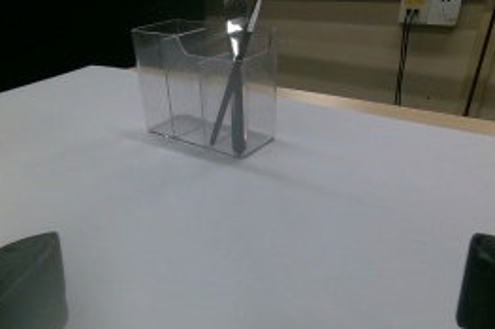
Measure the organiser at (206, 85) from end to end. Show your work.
Actual span ≈ 11.8 cm
Edge pixels: (204, 23), (204, 145)
Span in the image = 145 - 23 = 122 px
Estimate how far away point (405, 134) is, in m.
0.392
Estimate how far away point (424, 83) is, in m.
1.366
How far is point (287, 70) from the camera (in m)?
1.606
